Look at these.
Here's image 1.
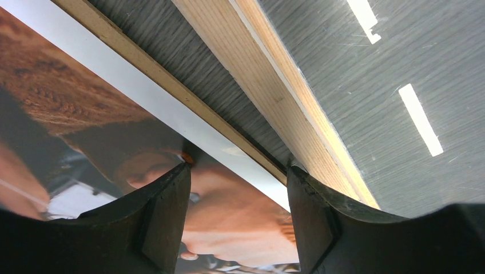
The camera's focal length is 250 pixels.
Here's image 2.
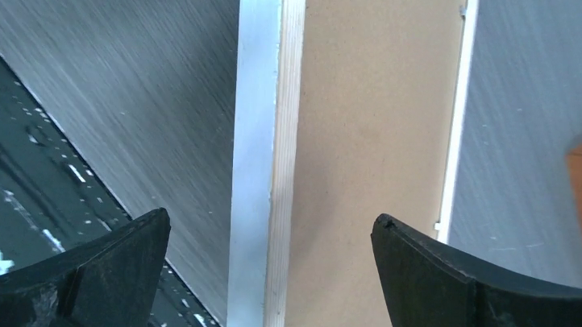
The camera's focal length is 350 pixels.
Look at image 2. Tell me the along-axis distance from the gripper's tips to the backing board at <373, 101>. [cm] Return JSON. {"estimate_cm": 8.5}
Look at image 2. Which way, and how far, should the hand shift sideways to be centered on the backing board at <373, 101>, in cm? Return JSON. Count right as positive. {"right_cm": 6.2}
